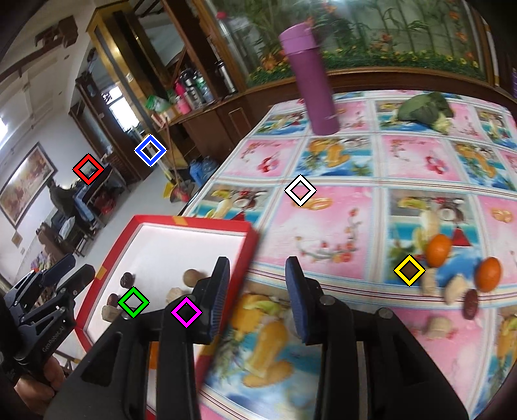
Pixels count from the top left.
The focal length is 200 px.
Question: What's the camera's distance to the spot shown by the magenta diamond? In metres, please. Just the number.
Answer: 0.069

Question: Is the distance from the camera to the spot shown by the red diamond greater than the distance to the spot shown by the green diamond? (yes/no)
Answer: Yes.

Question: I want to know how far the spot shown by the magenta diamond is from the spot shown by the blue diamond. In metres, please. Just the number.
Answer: 2.403

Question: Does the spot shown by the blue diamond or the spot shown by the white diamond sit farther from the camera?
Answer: spot shown by the blue diamond

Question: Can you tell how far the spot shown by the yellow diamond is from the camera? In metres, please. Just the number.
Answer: 0.140

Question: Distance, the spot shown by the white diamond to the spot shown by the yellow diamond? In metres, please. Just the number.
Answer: 0.181

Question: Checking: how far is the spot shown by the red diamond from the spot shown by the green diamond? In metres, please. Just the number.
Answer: 5.068

